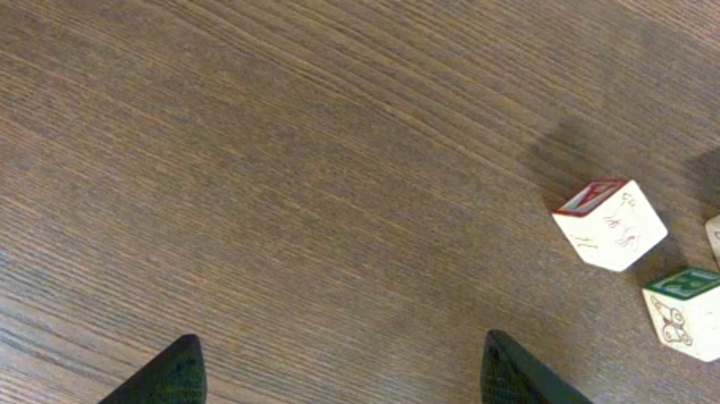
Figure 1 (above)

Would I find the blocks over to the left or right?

right

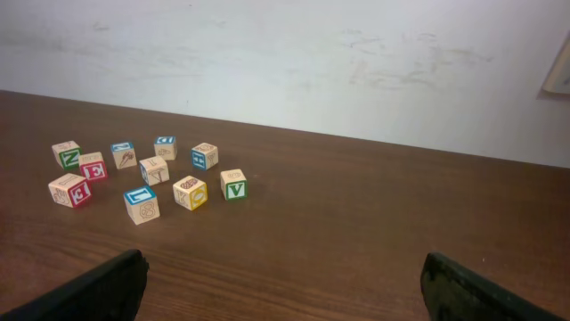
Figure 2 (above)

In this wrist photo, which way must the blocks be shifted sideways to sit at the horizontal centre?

right

